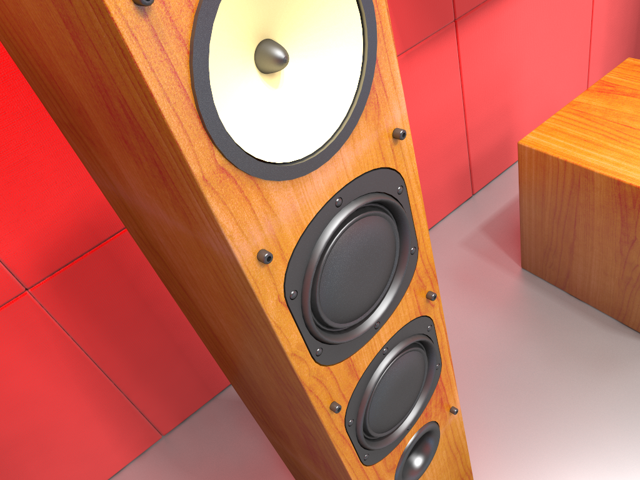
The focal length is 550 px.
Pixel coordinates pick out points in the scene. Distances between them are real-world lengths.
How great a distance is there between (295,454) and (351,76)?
22.4 inches

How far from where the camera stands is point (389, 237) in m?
0.51

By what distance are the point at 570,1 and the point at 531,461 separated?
1122 millimetres

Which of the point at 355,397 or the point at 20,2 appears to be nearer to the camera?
the point at 20,2

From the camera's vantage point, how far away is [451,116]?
133 centimetres

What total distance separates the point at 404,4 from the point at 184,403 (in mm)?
960

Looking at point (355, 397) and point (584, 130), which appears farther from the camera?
point (584, 130)

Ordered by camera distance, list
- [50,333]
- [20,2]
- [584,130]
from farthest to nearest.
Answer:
[584,130], [50,333], [20,2]

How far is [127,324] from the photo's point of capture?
1044mm

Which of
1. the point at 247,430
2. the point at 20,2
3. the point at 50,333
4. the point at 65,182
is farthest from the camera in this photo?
the point at 247,430

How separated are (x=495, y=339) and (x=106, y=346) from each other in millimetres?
791

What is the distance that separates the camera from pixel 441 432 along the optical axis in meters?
0.78

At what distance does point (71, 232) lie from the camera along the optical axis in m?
0.90

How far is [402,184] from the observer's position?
51 cm

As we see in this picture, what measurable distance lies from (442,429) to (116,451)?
734 millimetres

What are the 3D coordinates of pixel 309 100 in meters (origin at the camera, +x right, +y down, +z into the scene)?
(-0.01, -0.10, 0.41)

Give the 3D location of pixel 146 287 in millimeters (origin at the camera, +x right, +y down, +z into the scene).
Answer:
(-324, 89, 1034)

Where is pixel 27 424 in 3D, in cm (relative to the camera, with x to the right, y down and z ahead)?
(-53, 34, 101)

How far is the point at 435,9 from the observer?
1157 mm

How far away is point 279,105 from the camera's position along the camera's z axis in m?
0.40

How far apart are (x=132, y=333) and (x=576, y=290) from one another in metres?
0.92

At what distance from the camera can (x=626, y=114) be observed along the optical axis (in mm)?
1046

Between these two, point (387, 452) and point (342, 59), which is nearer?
point (342, 59)
